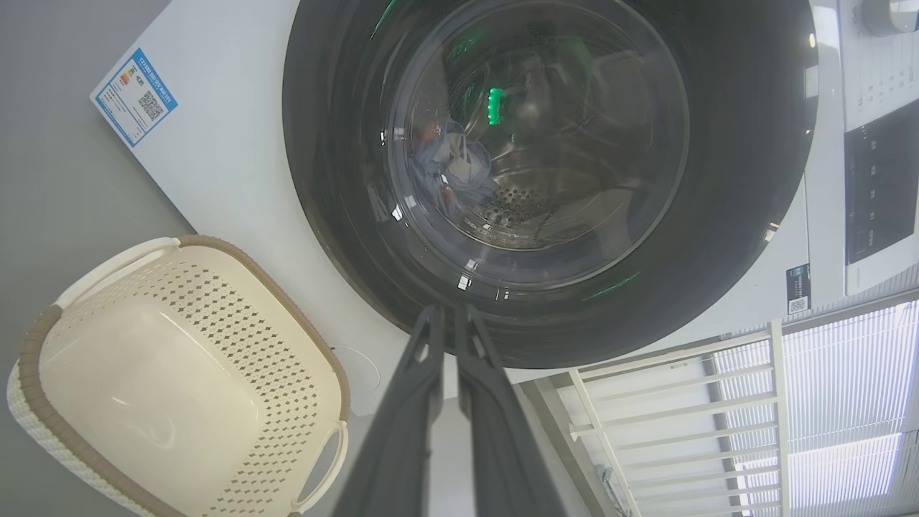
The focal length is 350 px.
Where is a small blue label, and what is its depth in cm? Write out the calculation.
Position in the image: (135, 99)
Edge pixels: (114, 74), (159, 122)
Span in the image = √((159 − 114)² + (122 − 74)²) = 66 px
Actual span ≈ 7.2 cm
Distance = focal length × actual span ÷ span in the image = 350 × 7.2 ÷ 66 = 38.2 cm
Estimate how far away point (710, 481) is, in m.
1.501
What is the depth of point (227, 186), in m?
0.423
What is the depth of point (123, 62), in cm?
36.7
